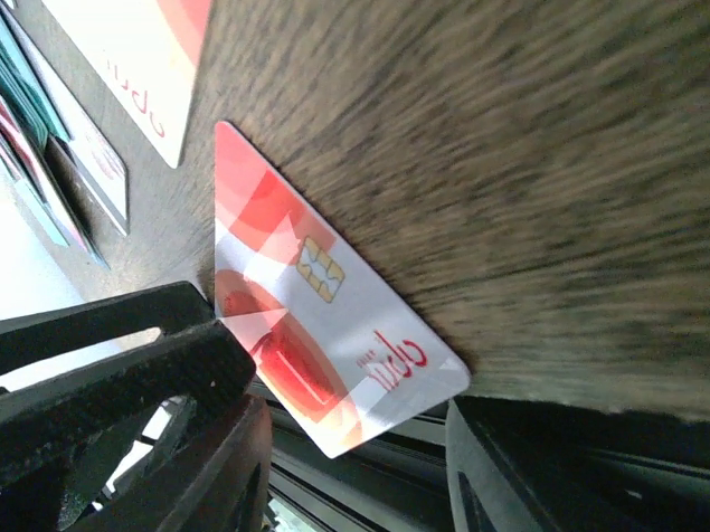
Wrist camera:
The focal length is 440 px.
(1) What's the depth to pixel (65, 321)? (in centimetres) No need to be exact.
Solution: 11 centimetres
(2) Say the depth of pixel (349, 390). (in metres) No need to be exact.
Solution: 0.09 metres
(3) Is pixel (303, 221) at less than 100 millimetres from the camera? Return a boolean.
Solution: true
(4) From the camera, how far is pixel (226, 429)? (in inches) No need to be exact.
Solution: 3 inches
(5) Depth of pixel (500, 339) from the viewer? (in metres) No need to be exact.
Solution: 0.05 metres
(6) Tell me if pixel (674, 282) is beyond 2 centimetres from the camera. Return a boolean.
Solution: true
